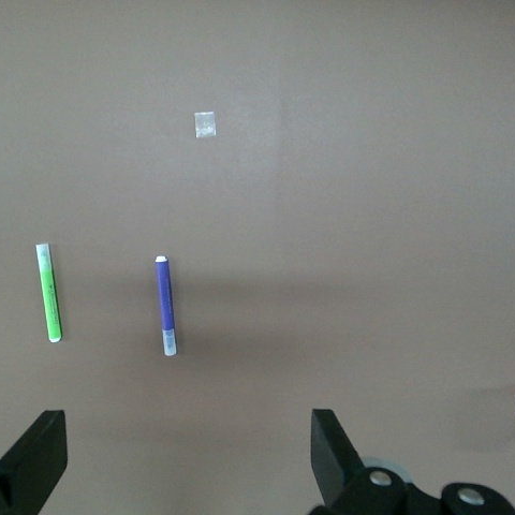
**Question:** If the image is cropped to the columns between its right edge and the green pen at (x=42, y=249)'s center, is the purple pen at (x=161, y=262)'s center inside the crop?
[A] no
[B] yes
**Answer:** [B]

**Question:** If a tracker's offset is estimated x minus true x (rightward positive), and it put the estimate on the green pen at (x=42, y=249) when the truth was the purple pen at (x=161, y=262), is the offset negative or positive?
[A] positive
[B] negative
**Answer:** [B]

